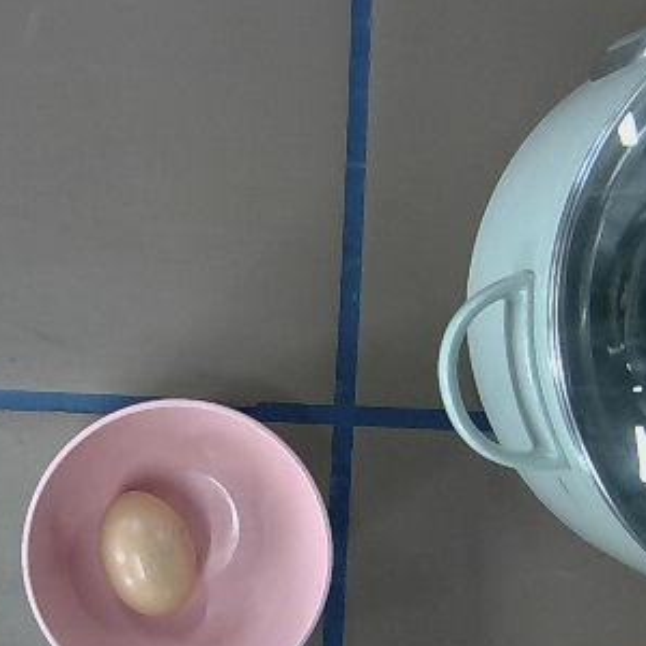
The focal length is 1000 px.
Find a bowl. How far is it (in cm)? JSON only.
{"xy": [265, 634], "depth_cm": 43.6}
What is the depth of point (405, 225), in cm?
48.2
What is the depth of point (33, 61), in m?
0.484
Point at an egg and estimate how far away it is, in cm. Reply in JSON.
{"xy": [147, 552], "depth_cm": 46.5}
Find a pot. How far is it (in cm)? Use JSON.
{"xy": [515, 235], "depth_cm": 38.1}
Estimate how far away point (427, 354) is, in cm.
48.2
